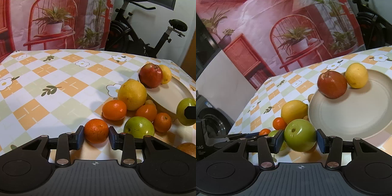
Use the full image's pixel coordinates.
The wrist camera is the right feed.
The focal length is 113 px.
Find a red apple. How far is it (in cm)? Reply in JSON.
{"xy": [332, 86], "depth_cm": 22.7}
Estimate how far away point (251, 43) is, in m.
0.71
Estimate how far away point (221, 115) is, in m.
1.07
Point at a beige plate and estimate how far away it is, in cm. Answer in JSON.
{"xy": [355, 120], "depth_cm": 18.9}
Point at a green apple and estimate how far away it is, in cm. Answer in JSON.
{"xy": [300, 135], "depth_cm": 12.2}
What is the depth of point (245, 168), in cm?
5.0
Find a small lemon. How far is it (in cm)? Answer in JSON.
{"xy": [356, 77], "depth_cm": 20.8}
